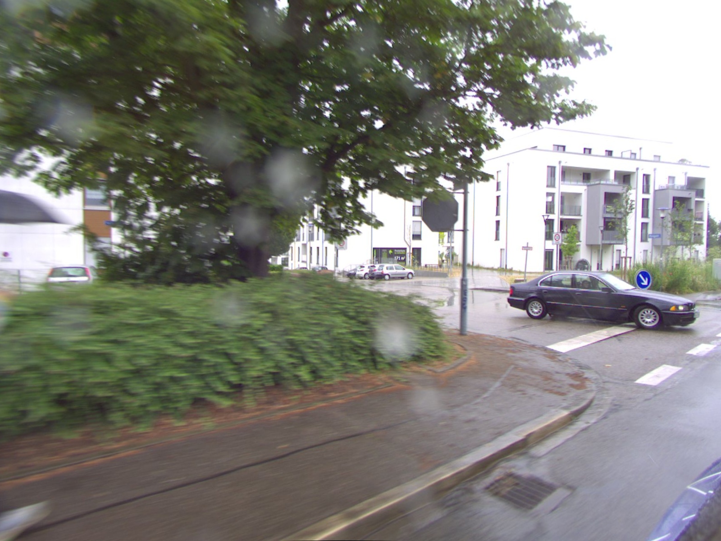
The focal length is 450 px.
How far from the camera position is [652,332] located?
10571mm

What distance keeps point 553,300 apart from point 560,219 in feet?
142

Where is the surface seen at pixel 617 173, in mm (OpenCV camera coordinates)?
(30754, -11253, 55009)

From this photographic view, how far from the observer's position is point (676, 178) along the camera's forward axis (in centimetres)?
5905

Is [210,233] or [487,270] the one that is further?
[487,270]

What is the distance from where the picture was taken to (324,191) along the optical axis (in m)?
10.6

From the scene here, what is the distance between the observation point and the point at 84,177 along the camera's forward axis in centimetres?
925

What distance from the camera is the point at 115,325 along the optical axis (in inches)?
138

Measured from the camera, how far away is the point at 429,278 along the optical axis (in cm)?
3836

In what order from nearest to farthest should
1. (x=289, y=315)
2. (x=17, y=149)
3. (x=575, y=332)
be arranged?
(x=289, y=315) → (x=17, y=149) → (x=575, y=332)

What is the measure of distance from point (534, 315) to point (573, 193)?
155 feet

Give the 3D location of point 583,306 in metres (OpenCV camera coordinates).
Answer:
(6.05, 0.95, 12.48)

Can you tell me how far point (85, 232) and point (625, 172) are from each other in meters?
64.3

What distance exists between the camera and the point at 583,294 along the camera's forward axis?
12.5 m

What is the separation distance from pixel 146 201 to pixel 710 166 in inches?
2927

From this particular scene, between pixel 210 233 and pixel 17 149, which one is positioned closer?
pixel 210 233

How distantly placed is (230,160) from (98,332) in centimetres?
478

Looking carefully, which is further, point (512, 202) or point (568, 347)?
point (512, 202)

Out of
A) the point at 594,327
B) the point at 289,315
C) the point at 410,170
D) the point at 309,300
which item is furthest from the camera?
the point at 594,327

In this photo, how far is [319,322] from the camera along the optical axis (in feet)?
16.5

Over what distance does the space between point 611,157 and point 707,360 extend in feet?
180

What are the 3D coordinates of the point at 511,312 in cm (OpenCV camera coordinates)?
(489, 130, 1477)

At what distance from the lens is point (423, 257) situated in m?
57.7
